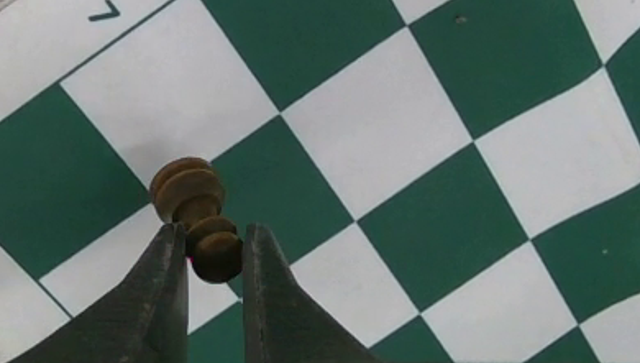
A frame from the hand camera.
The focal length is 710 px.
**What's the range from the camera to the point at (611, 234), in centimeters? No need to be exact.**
21 cm

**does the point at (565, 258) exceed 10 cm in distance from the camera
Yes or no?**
yes

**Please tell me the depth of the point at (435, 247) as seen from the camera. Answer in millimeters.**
199 mm

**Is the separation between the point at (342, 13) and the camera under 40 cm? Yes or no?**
yes

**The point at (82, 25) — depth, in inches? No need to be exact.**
6 in

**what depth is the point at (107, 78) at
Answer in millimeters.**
159 mm

